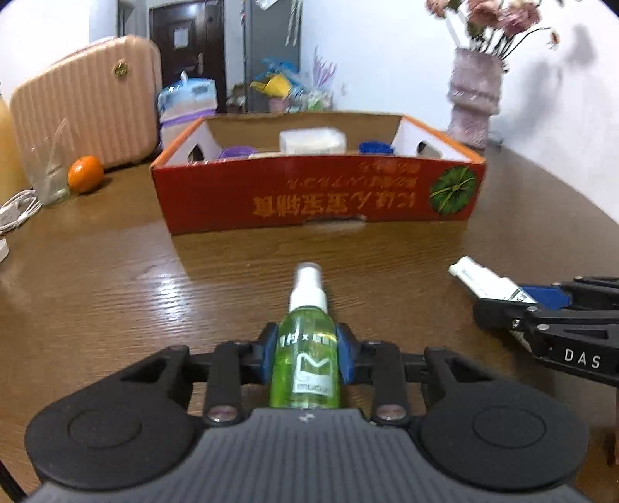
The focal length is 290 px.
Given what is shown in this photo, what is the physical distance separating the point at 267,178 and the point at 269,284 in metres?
0.09

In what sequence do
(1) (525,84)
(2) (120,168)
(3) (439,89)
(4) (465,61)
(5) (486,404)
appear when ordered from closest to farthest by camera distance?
(5) (486,404) < (2) (120,168) < (4) (465,61) < (1) (525,84) < (3) (439,89)

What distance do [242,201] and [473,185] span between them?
235 millimetres

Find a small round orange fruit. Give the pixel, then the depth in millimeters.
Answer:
(85, 173), 335 millimeters

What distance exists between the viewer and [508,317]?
5.65 inches

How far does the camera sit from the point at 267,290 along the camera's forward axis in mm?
206

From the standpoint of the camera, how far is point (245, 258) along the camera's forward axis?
0.766ft

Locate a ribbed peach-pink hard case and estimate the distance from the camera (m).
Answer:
(87, 101), 0.317 m

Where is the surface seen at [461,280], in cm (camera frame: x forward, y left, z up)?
(20.2, -11.8, -1.7)

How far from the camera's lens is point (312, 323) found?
13.8 centimetres

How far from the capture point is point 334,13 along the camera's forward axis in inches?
59.04

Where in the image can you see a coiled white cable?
(19, 211)

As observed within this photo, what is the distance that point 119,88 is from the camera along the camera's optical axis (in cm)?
33.2

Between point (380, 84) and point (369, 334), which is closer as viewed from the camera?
point (369, 334)

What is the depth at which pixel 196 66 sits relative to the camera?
344.9 cm

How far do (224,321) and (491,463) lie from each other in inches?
6.79

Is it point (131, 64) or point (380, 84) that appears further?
point (380, 84)

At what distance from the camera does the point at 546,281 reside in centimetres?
21.4

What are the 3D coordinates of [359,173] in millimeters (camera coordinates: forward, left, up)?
(243, -44, 74)

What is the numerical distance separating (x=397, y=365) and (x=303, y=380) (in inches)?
1.63

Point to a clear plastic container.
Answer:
[46,173]
